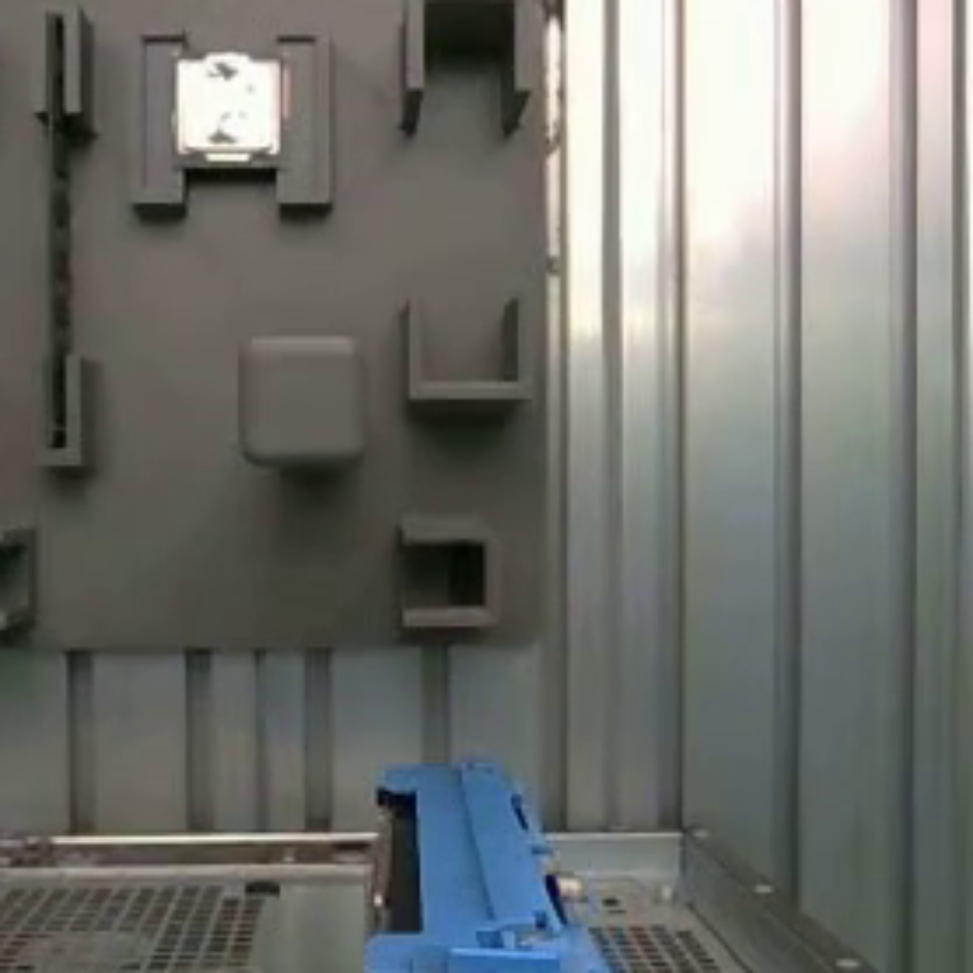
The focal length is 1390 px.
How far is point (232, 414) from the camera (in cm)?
45.3
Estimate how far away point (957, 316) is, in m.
0.469
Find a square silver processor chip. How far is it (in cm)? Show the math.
Location: (225, 92)
Edges: (229, 54), (229, 162)
Size in the image = 162 - 54 = 108 px
Real size ~ 3.5 cm
Depth = focal length * real size / size in the image = 1390 * 3.5 / 108 = 45.0 cm
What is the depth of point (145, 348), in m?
0.452
